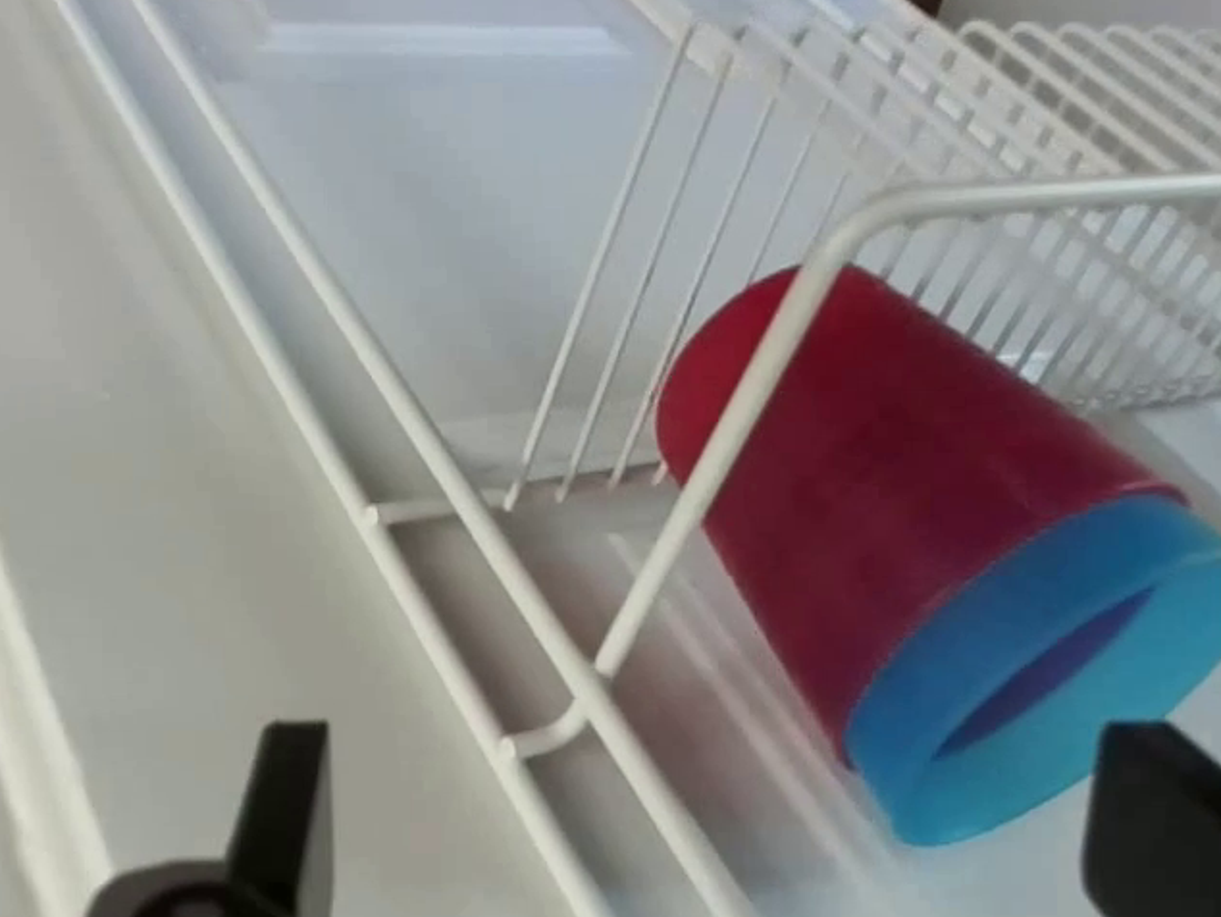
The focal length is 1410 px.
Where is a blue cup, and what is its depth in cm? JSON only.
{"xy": [992, 638], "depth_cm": 22.3}
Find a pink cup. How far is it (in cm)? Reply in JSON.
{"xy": [884, 445], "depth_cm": 24.1}
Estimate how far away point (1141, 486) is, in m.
0.227
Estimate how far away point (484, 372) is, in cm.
35.6
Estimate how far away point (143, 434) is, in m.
0.307
